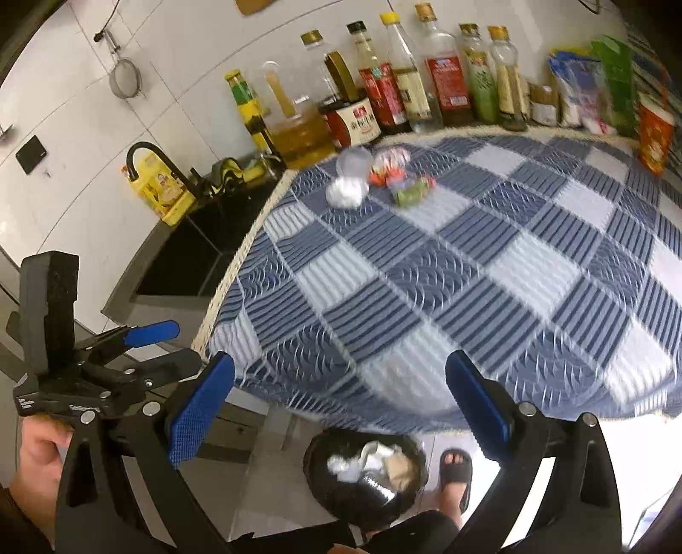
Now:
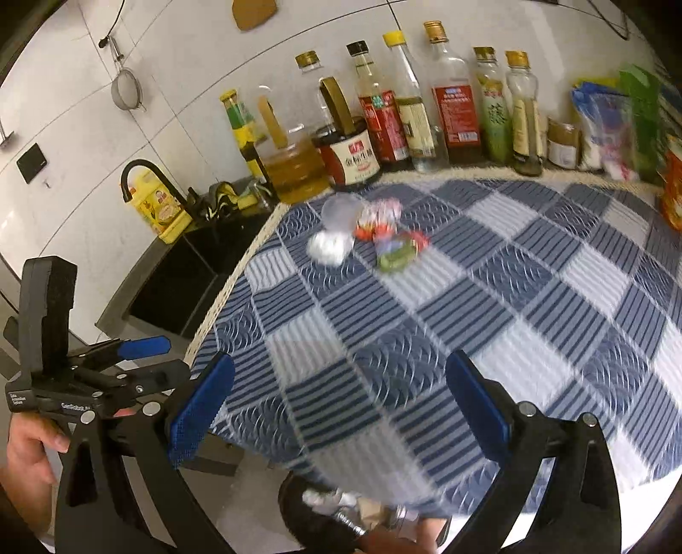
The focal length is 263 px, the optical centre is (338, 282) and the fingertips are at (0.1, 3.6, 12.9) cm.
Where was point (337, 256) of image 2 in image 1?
[356, 198]
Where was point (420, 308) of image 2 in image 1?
[438, 229]
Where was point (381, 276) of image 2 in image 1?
[397, 211]
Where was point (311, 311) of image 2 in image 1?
[337, 246]
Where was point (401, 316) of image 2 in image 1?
[423, 238]
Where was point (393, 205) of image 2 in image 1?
[402, 151]
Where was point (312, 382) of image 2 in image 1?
[349, 302]
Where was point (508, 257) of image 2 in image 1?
[507, 189]
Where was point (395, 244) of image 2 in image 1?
[408, 183]
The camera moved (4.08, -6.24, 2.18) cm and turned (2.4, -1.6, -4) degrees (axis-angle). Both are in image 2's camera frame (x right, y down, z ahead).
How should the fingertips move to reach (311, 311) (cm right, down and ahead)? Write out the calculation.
Match in image 1: (337, 246)
Lens distortion: small
Corrected for the turn = (337, 246) rotated by (-2.4, 1.6, 4) degrees = (346, 257)
Shift in y = 257 - 311 = -54 px
Pixels from centre = 257 - 282 = -25 px
Depth = (focal length * move down - pixels from centre * move ahead) / shift = (263 * (-6.24) - (-25) * 2.18) / (-54) = (-1641.12 - (-54.5)) / (-54) = -1586.62 / (-54) = 29.4 cm
Right of the camera = (x - centre x) * depth / focal length = (311 - 338) * 29.4 / 263 = -3.0 cm
Down from the camera = (y - centre y) * depth / focal length = (311 - 282) * 29.4 / 263 = 3.2 cm
From the fingertips = (right, down, depth) - fingertips = (-3.0, 3.2, 29.4) - (0.1, 3.6, 12.9) = (-3.1, -0.4, 16.5) cm
Between the fingers? no
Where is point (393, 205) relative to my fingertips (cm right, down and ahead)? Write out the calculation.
Match in image 1: (402, 151)
Lens distortion: too large to triangulate
Depth by eye ~ 28.9 cm
Right of the camera ~ 6.4 cm
Down from the camera ~ -8.9 cm
From the fingertips = (right, down, depth) - fingertips = (6.4, -8.9, 28.9) - (0.1, 3.6, 12.9) = (6.3, -12.5, 16.0) cm
Between the fingers? no
